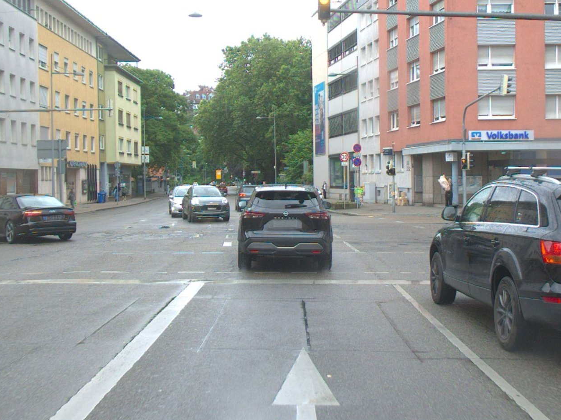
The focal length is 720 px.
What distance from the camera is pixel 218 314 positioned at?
9.12 metres

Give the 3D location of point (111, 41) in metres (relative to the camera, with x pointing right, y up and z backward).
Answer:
(-16.89, 16.10, -72.83)

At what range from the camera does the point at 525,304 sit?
6.80 m

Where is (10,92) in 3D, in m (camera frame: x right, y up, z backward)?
(-18.08, 7.56, -48.92)

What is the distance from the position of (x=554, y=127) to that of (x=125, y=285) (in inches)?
1381

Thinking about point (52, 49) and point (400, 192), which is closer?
point (400, 192)

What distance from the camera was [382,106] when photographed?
52365 millimetres

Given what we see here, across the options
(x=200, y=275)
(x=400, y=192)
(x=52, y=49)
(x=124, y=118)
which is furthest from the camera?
(x=124, y=118)

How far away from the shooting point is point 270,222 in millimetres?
12945

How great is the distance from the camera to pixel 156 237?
23.4 meters

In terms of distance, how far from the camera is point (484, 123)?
135ft

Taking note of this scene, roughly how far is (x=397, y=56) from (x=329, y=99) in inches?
811

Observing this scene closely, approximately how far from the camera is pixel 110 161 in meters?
74.0

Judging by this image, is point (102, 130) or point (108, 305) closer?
point (108, 305)

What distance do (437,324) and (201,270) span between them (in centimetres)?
654

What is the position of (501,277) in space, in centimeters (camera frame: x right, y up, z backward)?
(232, -68, -754)

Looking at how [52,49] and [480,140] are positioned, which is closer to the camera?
[480,140]

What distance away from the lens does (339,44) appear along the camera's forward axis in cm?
6491

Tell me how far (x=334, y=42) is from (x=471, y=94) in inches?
1082

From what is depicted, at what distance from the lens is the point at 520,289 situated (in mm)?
6938

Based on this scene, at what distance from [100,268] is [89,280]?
2003mm

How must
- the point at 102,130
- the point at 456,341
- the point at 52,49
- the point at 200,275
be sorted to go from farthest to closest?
the point at 102,130, the point at 52,49, the point at 200,275, the point at 456,341

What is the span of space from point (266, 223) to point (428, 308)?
4.04 m
